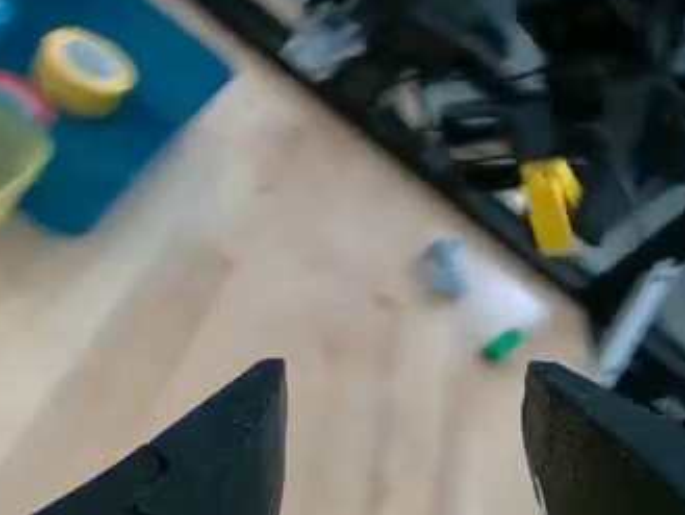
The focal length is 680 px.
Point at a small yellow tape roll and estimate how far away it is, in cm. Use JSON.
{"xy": [86, 76], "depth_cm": 44.7}
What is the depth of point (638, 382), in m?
0.79
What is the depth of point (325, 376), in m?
0.45
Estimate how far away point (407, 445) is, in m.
0.46
